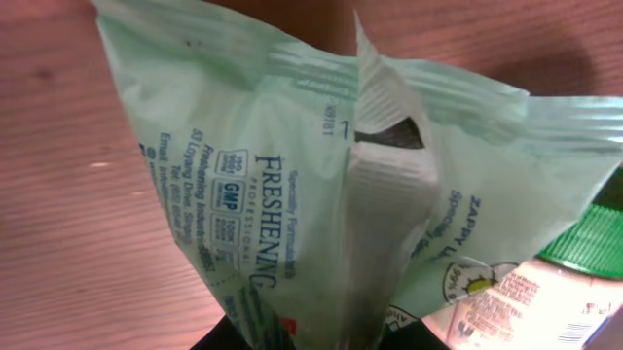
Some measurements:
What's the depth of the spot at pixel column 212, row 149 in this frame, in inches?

4 in.

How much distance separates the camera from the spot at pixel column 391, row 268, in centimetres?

9 cm.

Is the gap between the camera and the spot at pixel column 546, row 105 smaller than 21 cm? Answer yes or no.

Yes.

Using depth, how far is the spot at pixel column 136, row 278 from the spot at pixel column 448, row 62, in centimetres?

17 cm.

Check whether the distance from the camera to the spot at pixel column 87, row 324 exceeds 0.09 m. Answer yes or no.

Yes.

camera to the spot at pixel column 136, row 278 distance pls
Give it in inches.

6 in.

